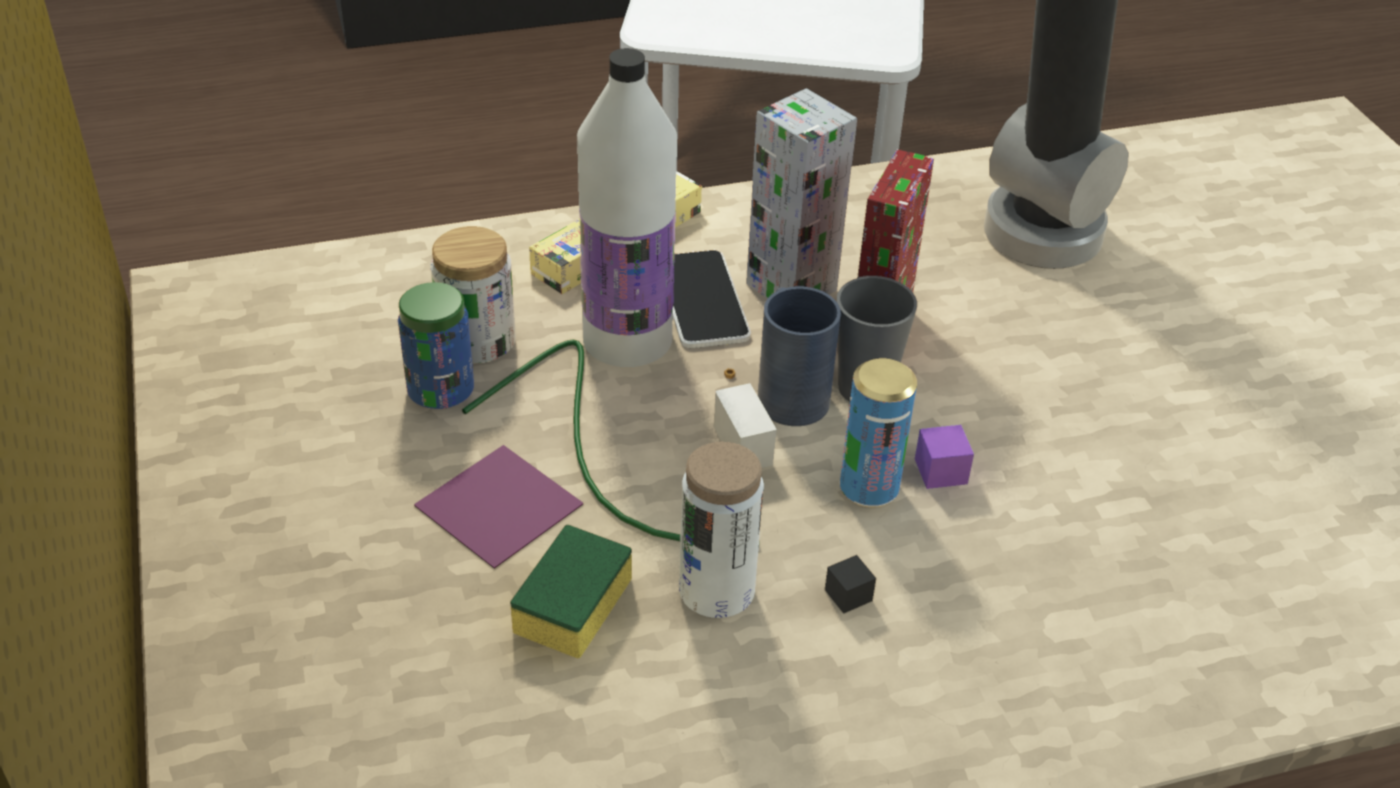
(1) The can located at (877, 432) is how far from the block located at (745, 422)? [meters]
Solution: 0.13 meters
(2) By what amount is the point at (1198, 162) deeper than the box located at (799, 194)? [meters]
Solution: 0.33 meters
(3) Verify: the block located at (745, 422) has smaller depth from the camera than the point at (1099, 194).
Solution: yes
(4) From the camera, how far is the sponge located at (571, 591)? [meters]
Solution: 1.23 meters
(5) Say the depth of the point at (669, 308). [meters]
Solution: 1.47 meters
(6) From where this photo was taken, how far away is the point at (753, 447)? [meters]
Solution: 1.37 meters
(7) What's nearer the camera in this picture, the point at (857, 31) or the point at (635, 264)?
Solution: the point at (635, 264)
